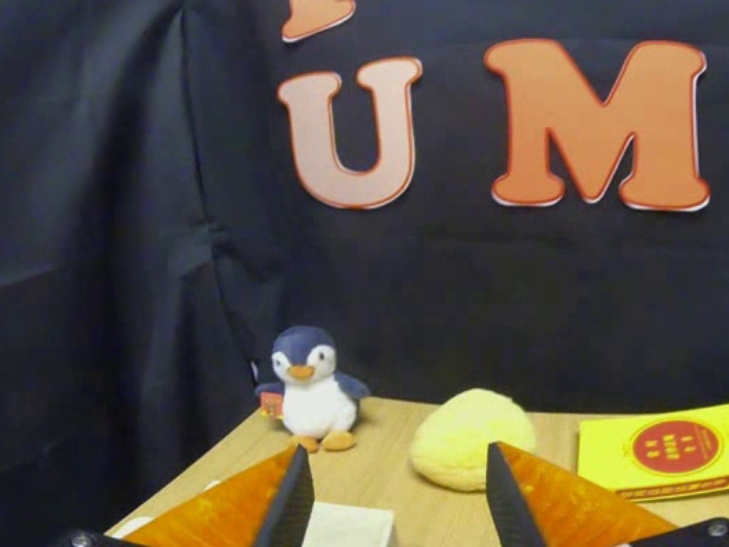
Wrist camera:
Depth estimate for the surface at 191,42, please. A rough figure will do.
around 93 cm
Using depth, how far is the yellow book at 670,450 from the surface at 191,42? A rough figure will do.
around 134 cm
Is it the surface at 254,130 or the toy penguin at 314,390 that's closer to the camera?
the toy penguin at 314,390
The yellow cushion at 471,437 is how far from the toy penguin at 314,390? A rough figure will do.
around 26 cm
